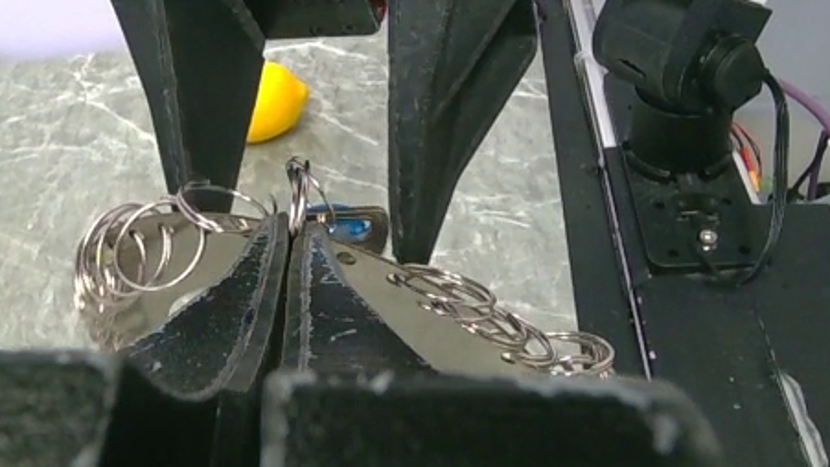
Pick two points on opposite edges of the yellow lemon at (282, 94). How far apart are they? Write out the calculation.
Physical size ≈ 5.7 cm
Endpoints: (273, 137), (288, 70)
Size in pixels = √((288 - 273)² + (137 - 70)²) = 69 px
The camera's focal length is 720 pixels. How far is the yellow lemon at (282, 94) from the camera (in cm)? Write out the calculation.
Distance from the camera = focal length × physical size / size in pixels = 720 × 5.7 / 69 = 59.5 cm
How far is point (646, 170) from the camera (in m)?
0.484
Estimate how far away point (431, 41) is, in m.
0.152
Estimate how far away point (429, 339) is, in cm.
15.2
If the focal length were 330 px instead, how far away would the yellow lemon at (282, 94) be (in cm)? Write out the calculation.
Distance from the camera = focal length × physical size / size in pixels = 330 × 5.7 / 69 = 27.3 cm
